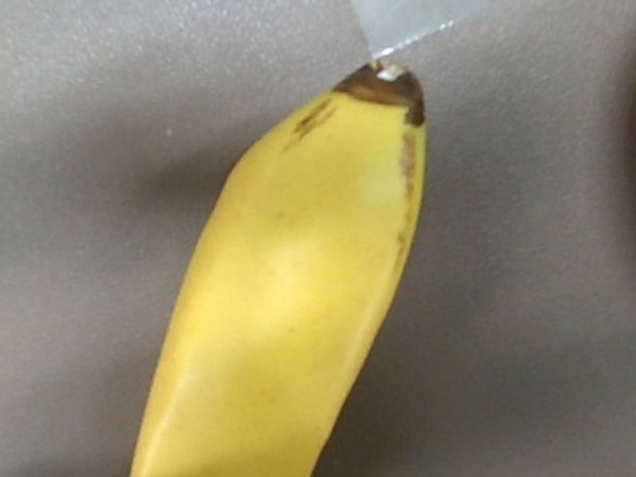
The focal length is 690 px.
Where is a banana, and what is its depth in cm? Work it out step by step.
Position in the image: (293, 277)
Edge pixels: (156, 368), (339, 412)
Apparent size = √((339 − 156)² + (412 − 368)²) = 188 px
Physical size ≈ 3.3 cm
Distance = focal length × physical size ÷ apparent size = 690 × 3.3 ÷ 188 = 12.1 cm
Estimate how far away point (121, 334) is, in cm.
15.0
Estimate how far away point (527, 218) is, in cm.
14.0
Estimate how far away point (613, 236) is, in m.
0.140
